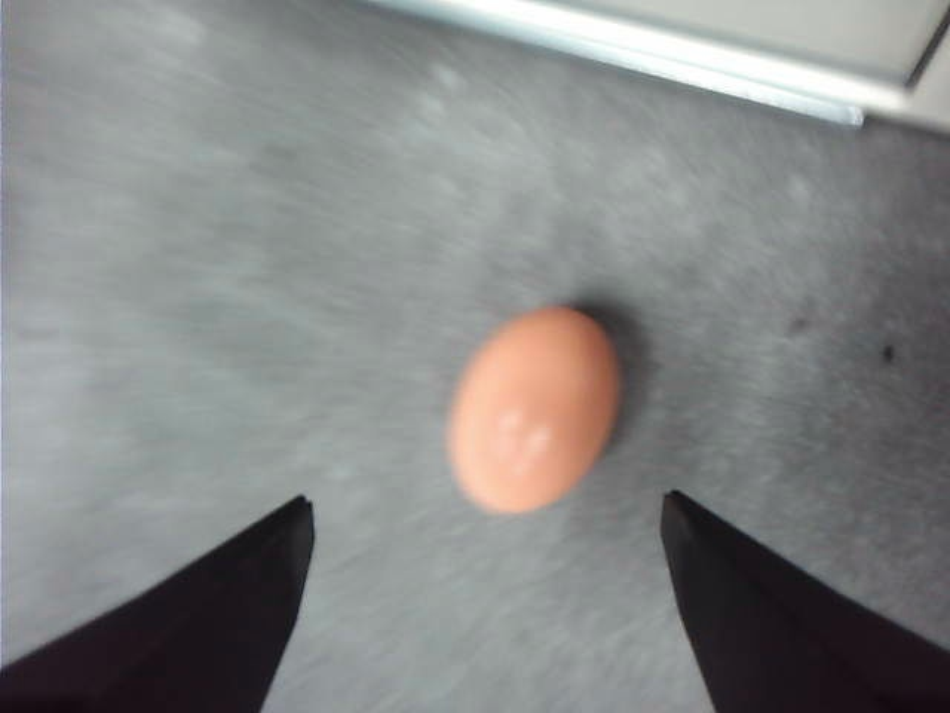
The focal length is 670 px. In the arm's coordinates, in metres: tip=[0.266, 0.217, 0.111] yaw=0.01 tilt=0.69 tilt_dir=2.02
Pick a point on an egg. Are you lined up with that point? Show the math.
Egg: at (532, 415)
Where the gripper would land if it went straight down: (580, 518)
Offset right in the image ≈ -0.005 m
Offset up in the image ≈ 0.026 m
Image right, in the arm's axes = (cos(yaw), sin(yaw)) = (cos(0.01), sin(0.01)) = (1.000, 0.010)
Image up, in the arm's axes = (-sin(yaw), cos(yaw)) = (-0.010, 1.000)
Move = offset right * image right + offset up * image up = -0.005 * (1.000, 0.010) + 0.026 * (-0.010, 1.000) = (-0.005, 0.026) m
New position = tip + move = (0.266, 0.217) + (-0.005, 0.026) = (0.261, 0.243) m
Length of the move = sqrt((-0.005)^2 + 0.026^2) = 0.026 m
Lined up (within 0.02 m)? 0.026 >= 0.02, so no
